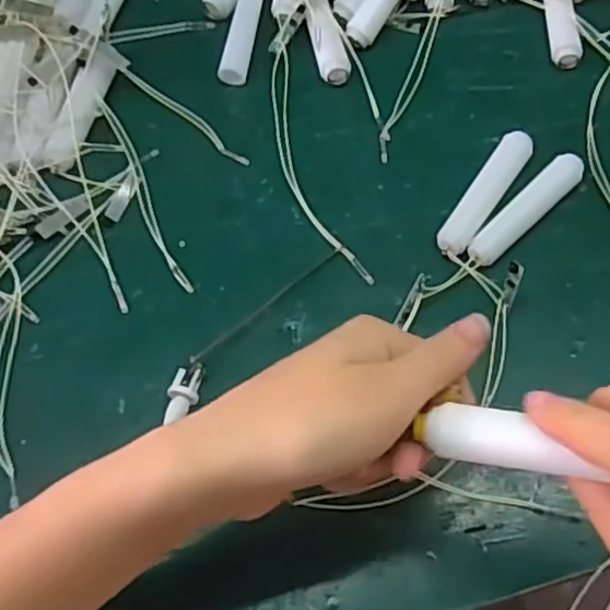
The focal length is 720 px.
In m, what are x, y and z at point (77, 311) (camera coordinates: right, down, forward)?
(-0.119, 0.002, 0.403)

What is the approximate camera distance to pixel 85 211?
42.0 centimetres

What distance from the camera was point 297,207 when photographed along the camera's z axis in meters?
0.423

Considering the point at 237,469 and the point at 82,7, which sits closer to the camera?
the point at 237,469

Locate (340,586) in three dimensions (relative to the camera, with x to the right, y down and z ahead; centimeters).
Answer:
(1.7, 12.6, 33.2)

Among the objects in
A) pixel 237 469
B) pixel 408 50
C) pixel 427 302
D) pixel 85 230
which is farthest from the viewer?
pixel 408 50

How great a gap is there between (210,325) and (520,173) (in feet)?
0.644

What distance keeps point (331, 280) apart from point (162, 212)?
10.8 centimetres

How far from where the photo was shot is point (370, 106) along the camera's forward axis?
447 mm

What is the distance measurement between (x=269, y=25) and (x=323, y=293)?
197 millimetres

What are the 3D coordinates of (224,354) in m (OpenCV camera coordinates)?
(-0.040, 0.025, 0.380)

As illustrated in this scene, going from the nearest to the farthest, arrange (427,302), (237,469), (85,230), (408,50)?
(237,469), (427,302), (85,230), (408,50)

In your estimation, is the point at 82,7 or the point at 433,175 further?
the point at 82,7

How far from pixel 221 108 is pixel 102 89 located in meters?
0.071

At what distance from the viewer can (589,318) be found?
14.91 inches

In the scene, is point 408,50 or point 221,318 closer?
point 221,318

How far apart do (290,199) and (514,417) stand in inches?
8.94

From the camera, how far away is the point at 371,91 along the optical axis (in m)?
0.451

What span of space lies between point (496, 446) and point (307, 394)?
0.065m

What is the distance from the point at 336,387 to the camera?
247 millimetres

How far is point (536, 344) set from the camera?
372 mm

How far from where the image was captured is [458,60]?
0.468m

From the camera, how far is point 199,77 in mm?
471
